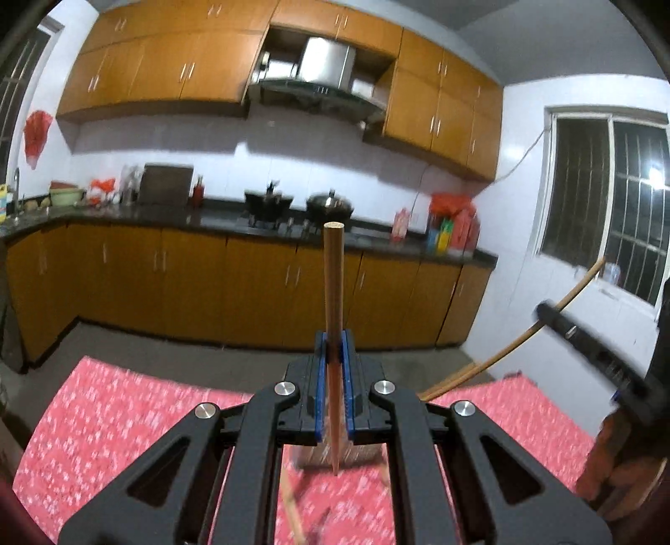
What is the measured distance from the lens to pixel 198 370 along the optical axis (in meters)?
1.230

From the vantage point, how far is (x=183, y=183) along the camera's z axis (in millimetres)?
1548

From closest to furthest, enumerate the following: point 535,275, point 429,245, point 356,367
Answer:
point 356,367
point 535,275
point 429,245

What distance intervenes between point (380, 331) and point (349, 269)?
1.735 feet

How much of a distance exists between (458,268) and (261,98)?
1.837m

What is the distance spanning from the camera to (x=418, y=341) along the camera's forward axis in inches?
73.30

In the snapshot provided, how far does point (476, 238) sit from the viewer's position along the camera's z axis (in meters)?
1.978

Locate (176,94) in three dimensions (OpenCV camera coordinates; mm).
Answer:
(-957, -1078, 1069)

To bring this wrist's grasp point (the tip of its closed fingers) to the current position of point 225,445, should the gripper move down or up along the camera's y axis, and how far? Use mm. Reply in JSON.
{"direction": "down", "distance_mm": 16}

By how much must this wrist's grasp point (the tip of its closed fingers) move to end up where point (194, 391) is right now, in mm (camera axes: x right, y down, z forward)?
(-264, 190, 270)

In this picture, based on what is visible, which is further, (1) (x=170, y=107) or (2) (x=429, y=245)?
(2) (x=429, y=245)

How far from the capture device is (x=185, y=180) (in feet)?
5.086

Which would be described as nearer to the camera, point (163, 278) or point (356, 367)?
point (356, 367)

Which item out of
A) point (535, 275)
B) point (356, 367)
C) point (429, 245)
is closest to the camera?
point (356, 367)

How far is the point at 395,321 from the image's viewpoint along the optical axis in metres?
1.730

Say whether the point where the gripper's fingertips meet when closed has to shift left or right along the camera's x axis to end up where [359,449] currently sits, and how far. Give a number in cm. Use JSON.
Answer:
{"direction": "right", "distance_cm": 3.7}

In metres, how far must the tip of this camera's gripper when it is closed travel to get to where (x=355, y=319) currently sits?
1.537

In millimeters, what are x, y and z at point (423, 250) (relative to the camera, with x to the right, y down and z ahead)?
(640, -153, 1768)

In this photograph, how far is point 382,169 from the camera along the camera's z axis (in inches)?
76.72

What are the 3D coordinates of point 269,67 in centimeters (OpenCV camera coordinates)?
(-48.7, -152.7, 144.0)

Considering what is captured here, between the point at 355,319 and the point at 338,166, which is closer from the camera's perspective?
the point at 355,319

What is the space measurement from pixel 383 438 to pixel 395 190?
215.6cm

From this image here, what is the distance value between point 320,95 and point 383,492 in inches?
67.02

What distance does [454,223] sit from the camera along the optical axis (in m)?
1.923

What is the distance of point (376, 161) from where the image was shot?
1.916 m

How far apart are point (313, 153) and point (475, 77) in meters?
1.589

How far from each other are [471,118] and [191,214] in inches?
85.70
